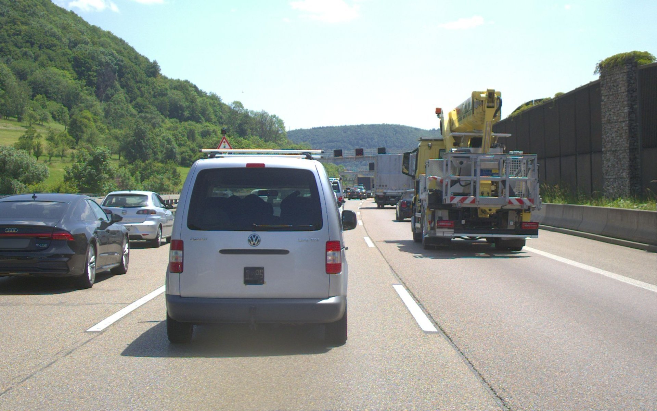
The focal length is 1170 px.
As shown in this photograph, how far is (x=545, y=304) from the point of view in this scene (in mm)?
15449

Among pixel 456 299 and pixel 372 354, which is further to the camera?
pixel 456 299

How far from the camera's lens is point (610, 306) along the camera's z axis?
15265 mm

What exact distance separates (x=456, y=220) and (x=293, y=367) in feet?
54.3

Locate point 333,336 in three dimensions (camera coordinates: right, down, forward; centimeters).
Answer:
(7, 125, 1088)

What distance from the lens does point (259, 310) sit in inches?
405

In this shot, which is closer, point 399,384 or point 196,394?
point 196,394

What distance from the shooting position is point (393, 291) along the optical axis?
17.1 m

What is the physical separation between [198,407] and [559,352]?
4.13 m

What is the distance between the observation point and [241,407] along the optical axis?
8.16 m

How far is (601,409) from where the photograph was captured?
8.02m

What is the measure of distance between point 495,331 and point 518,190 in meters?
13.7

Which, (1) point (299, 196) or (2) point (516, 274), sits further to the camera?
(2) point (516, 274)

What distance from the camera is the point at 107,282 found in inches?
734

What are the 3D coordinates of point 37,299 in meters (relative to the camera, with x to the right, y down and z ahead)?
(-3.88, 1.31, 15.74)

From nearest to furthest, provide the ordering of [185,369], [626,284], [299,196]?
[185,369], [299,196], [626,284]

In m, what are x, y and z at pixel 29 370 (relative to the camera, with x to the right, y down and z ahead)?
(-2.46, 1.39, 9.74)

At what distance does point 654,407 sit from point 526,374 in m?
1.63

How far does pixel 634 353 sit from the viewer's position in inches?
429

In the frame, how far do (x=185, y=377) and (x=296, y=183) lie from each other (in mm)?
3647

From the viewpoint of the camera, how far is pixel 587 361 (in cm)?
1036

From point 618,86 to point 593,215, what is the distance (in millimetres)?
6757

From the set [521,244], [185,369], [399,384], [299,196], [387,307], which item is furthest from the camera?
[521,244]
